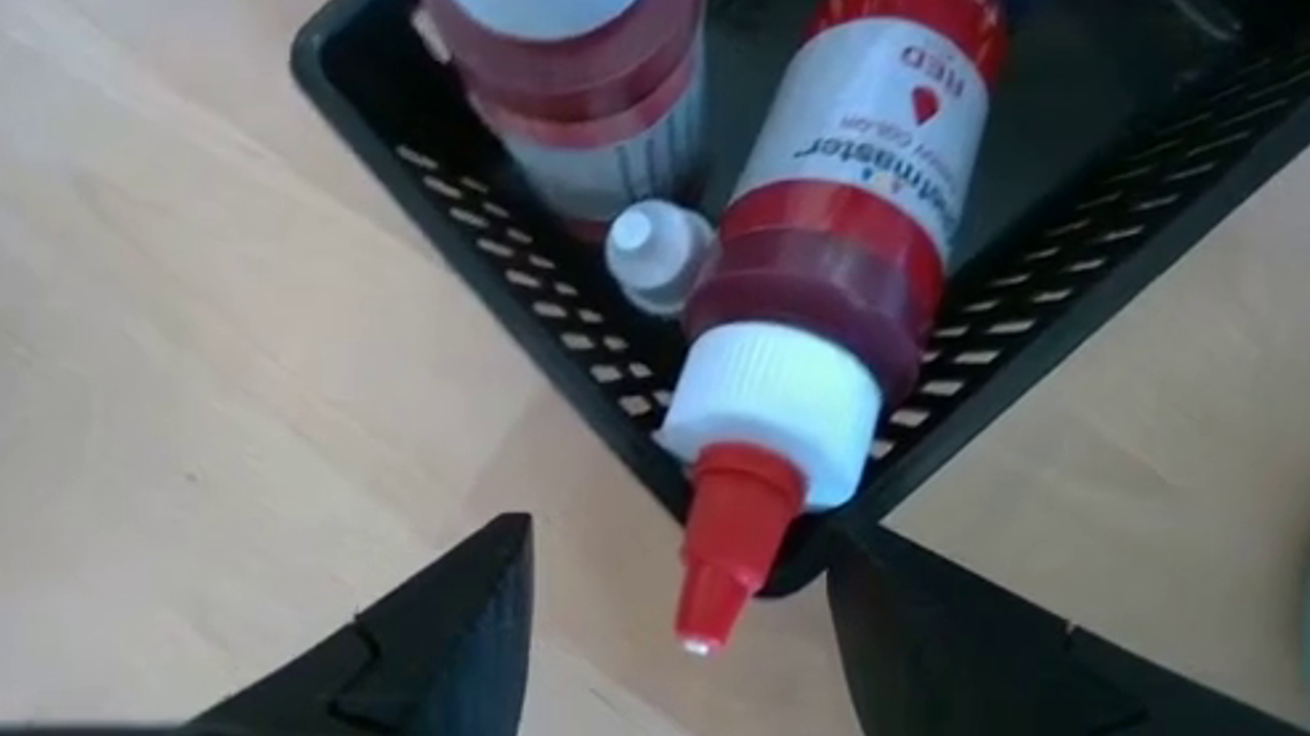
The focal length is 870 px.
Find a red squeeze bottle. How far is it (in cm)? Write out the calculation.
Location: (811, 306)
Endpoints: (714, 259), (923, 345)
Apparent span = sqrt((923 - 714)^2 + (345 - 259)^2) = 226 px
Physical span: about 3.2 cm
Depth = focal length * physical span / apparent span = 870 * 3.2 / 226 = 12.3 cm
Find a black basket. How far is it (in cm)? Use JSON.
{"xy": [1207, 41], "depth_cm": 16.7}
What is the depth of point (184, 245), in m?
0.190
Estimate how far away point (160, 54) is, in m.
0.194
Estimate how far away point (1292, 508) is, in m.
0.160
